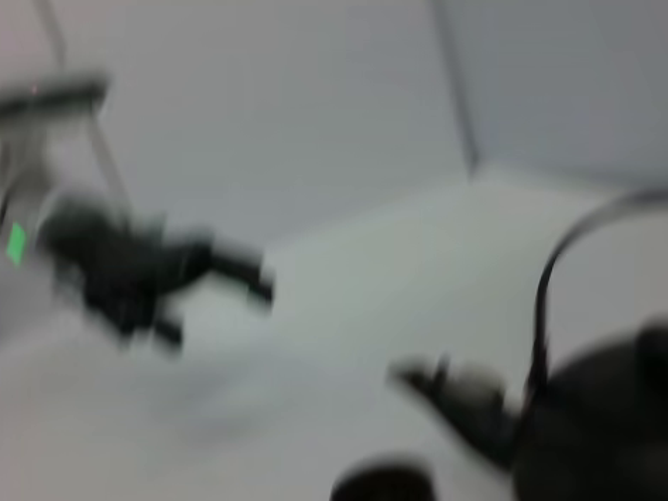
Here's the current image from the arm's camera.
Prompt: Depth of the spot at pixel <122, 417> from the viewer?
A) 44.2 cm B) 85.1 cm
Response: A) 44.2 cm

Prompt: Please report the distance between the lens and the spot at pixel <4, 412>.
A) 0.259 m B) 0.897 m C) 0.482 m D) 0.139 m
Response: C) 0.482 m

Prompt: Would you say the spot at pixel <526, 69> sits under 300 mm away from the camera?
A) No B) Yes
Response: A) No

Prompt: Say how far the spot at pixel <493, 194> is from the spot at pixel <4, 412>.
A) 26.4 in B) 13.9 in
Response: B) 13.9 in

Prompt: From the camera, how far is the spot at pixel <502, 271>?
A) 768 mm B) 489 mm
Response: B) 489 mm

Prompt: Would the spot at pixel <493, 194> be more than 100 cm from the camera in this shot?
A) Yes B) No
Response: B) No

